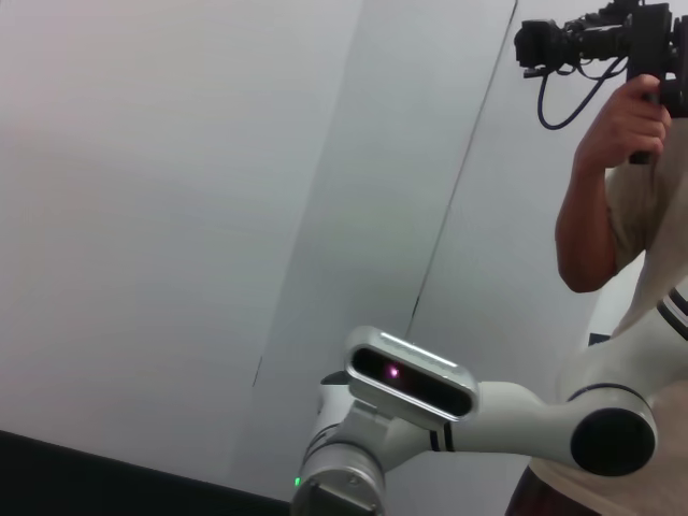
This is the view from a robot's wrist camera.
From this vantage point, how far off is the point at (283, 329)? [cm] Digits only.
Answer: 89.9
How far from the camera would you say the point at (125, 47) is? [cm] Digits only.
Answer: 78.1
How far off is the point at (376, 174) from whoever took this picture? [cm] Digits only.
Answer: 91.2
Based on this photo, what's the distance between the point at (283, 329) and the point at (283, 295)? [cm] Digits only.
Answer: 4.9
